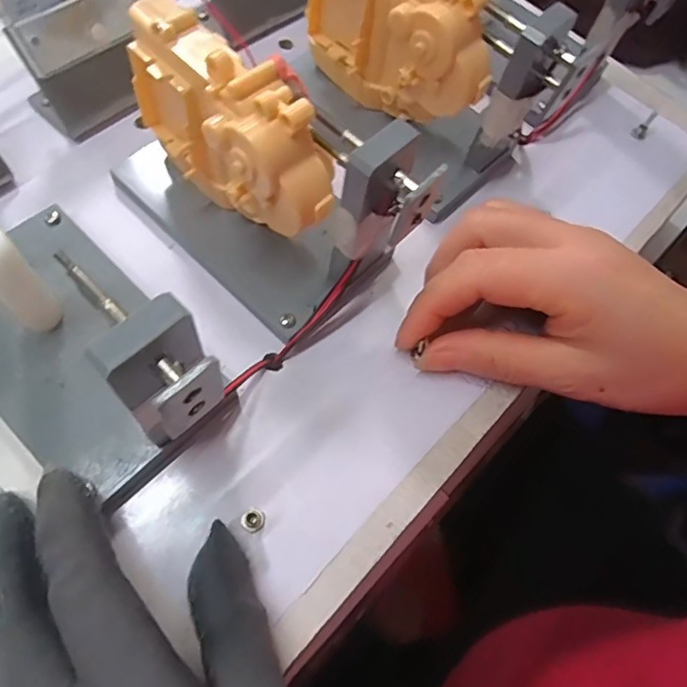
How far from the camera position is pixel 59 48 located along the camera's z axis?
9.57 inches

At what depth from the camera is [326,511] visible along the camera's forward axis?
0.208 metres

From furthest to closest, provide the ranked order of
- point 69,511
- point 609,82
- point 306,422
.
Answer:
1. point 609,82
2. point 306,422
3. point 69,511

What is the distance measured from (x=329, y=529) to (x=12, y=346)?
14.0cm

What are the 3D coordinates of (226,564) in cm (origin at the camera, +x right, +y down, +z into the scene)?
(-3.9, 7.4, 18.1)

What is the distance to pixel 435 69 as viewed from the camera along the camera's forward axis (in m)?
0.233

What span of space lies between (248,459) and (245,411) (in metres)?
0.020

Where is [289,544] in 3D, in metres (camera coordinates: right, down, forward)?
(-0.020, 0.075, 0.200)

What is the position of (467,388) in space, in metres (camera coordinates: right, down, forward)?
(0.054, 0.020, 0.234)

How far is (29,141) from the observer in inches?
10.33

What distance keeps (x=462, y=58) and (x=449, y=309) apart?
0.351 ft

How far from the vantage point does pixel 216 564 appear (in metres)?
0.179

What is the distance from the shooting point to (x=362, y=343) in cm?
23.7

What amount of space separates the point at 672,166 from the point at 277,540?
29.4 cm

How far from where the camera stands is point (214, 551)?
7.16 inches

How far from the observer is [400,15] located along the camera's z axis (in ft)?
0.734

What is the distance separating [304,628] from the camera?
0.188 metres

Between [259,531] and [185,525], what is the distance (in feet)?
0.088

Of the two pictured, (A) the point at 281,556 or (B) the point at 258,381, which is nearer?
(A) the point at 281,556

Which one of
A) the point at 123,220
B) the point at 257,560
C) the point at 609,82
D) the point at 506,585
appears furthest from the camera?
the point at 506,585

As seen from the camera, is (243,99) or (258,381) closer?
(243,99)

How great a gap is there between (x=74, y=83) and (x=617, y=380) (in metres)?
0.272

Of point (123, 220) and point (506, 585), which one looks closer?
point (123, 220)
